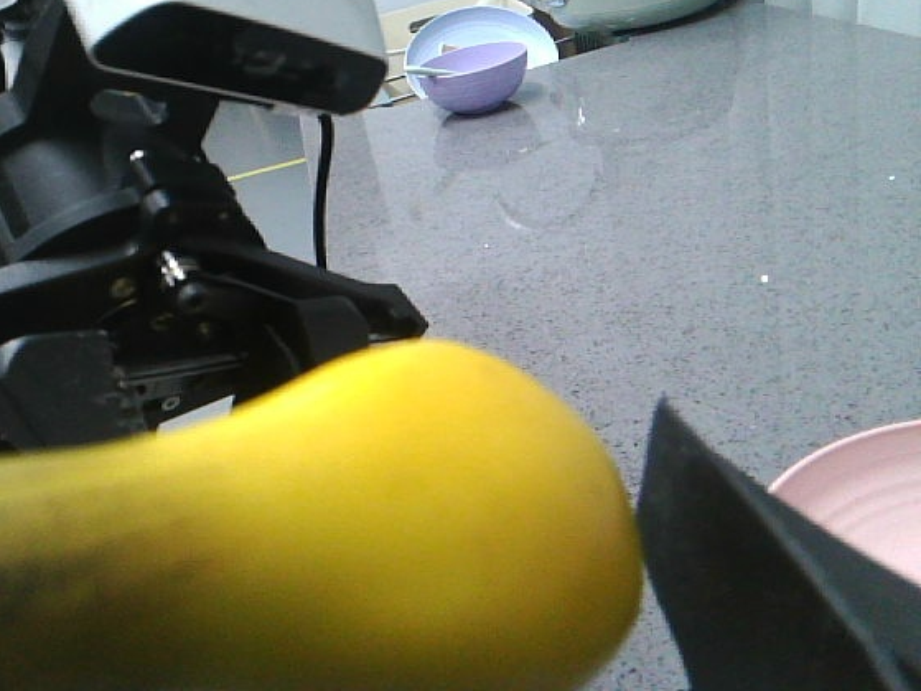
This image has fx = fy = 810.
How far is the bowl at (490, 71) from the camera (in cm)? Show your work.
Actual size ≈ 11.2 cm
Edges: (422, 88), (524, 71)
Size in pixels = √((524 − 422)² + (88 − 71)²) = 103 px
Distance from the camera = focal length × actual size ÷ size in pixels = 810 × 11.2 ÷ 103 = 88.1 cm
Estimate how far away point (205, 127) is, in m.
0.204
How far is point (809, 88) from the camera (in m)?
0.720
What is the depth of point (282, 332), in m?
0.187
